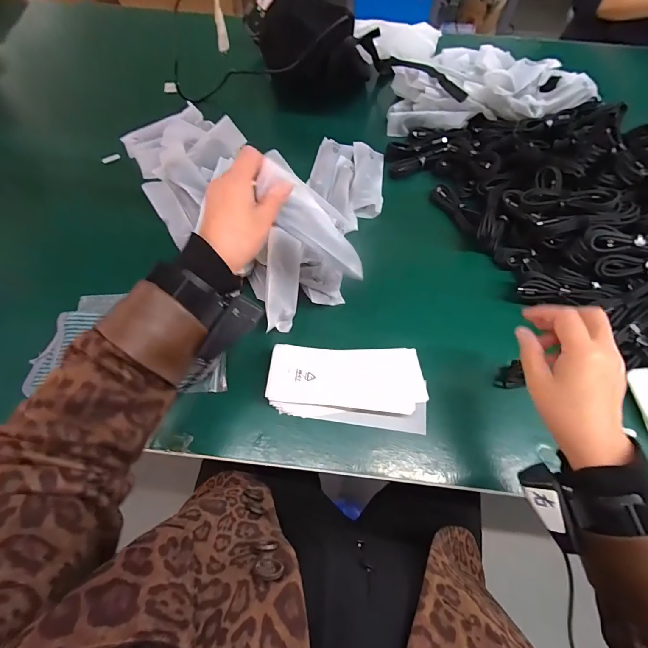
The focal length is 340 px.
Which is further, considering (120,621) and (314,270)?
(314,270)

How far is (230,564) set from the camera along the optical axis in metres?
0.226

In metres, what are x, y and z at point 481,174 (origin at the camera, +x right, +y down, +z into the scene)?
(0.258, -0.244, 0.549)

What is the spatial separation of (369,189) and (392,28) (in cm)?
35.0

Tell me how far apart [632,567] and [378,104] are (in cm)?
84.9

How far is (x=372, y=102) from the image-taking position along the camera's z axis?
0.754 meters

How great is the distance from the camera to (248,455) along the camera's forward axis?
1.311 ft

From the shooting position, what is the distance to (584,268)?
46.5cm

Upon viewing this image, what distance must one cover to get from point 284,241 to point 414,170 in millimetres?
317

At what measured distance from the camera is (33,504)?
20.2cm

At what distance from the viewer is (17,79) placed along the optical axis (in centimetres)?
77.0

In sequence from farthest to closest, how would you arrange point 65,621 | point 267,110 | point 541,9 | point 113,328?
point 541,9 > point 267,110 > point 113,328 > point 65,621

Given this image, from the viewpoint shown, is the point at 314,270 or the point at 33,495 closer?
the point at 33,495

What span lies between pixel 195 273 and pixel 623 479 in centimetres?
37.3

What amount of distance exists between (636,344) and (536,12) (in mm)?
2129

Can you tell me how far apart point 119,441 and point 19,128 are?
0.891 meters

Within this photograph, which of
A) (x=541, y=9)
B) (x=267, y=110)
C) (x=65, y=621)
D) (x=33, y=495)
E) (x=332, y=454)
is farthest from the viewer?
(x=541, y=9)

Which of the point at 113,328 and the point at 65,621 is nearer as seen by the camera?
the point at 65,621

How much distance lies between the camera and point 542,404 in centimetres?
29.3

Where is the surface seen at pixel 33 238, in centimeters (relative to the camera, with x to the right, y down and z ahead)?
(-70.4, -20.8, 81.4)

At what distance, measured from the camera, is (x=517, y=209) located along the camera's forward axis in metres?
0.499

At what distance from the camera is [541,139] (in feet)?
1.919

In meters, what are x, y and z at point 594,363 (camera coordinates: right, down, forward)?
(0.220, 0.032, 0.273)
